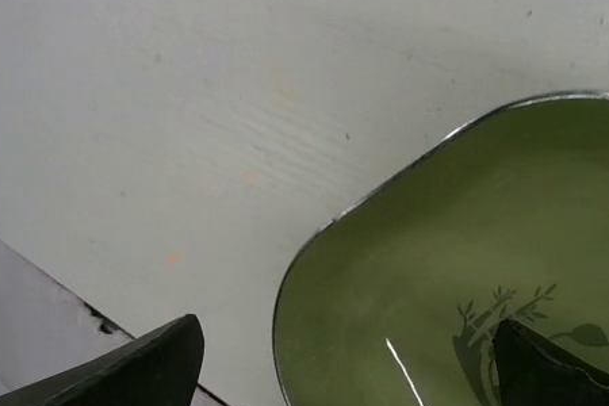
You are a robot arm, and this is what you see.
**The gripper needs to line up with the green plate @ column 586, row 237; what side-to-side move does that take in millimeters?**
66 mm right

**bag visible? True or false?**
false

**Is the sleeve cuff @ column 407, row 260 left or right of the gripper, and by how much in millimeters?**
I can't tell, because I don't see any sleeve cuff.

